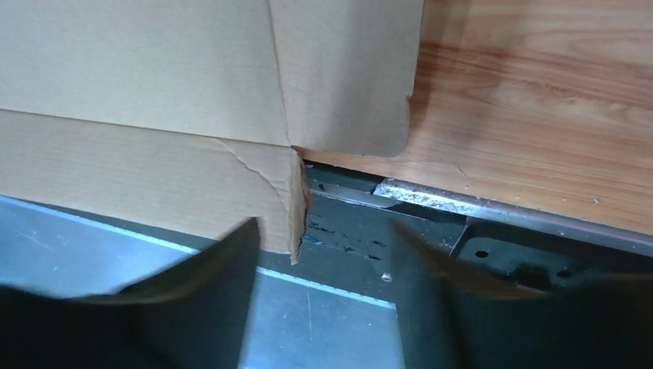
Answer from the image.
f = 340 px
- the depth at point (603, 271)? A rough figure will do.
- 6 inches
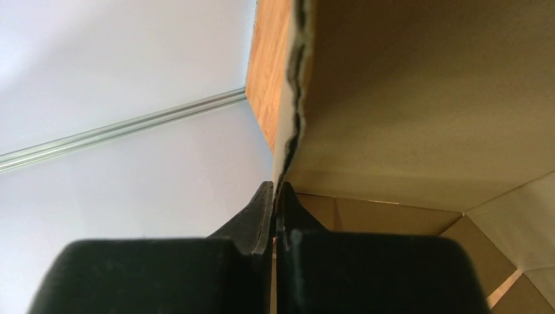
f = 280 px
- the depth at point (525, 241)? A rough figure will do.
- 9 inches
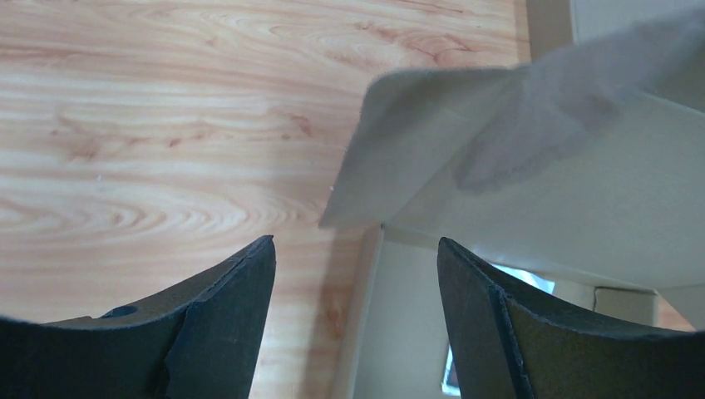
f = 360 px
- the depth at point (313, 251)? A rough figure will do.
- 13 inches
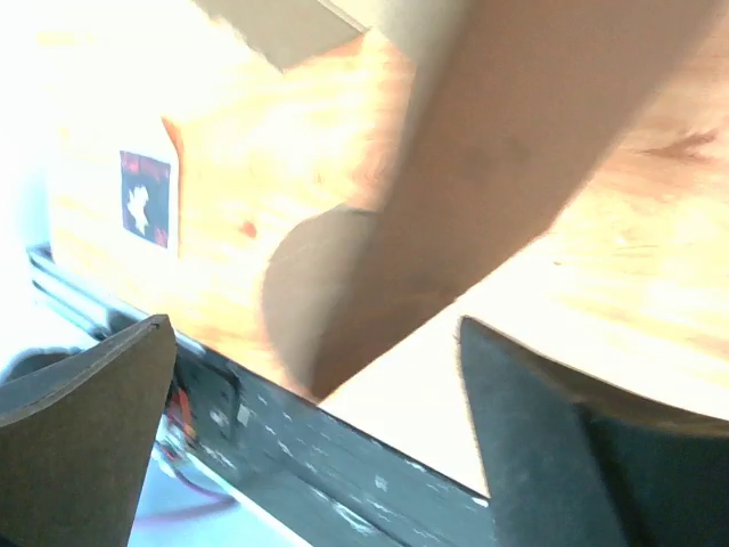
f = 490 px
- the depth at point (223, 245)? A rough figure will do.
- 15 inches
